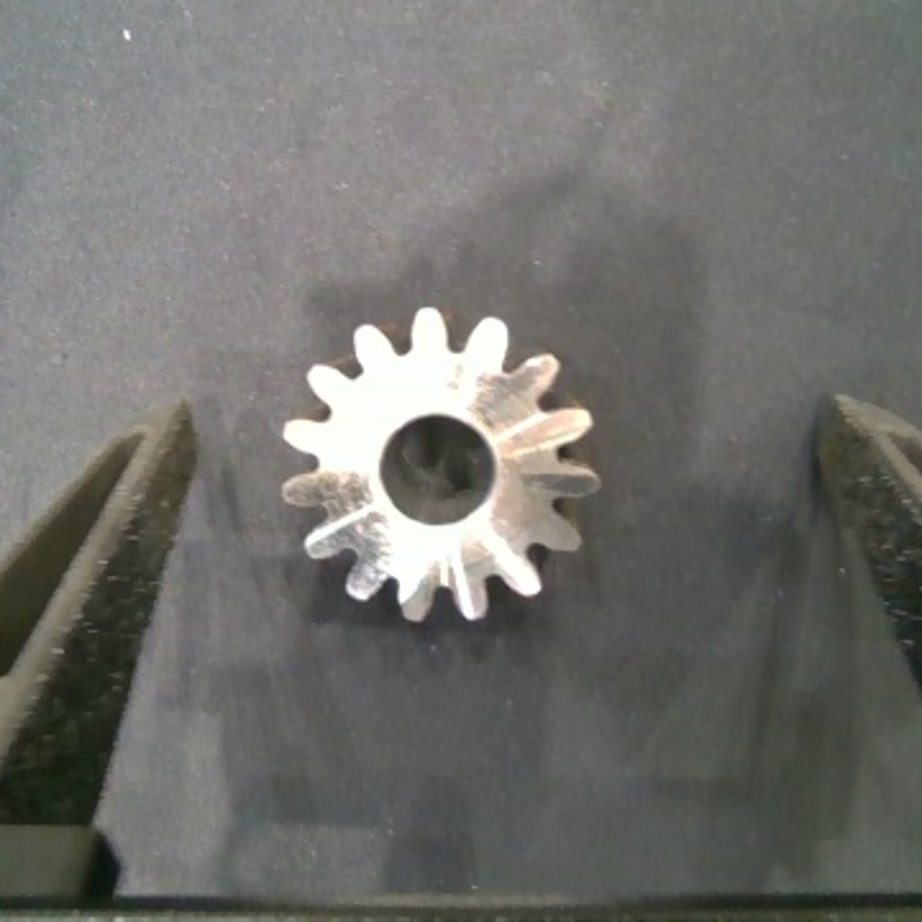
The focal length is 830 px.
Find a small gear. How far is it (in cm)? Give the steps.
Location: (439, 482)
Edges: (433, 310), (444, 584)
Size in the image = sqrt((444 - 433)**2 + (584 - 310)**2) = 274 px
True size ~ 3.8 cm
Depth = focal length * true size / size in the image = 830 * 3.8 / 274 = 11.5 cm
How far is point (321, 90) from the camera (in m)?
0.127
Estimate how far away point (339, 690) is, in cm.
14.6
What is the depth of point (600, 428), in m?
0.133
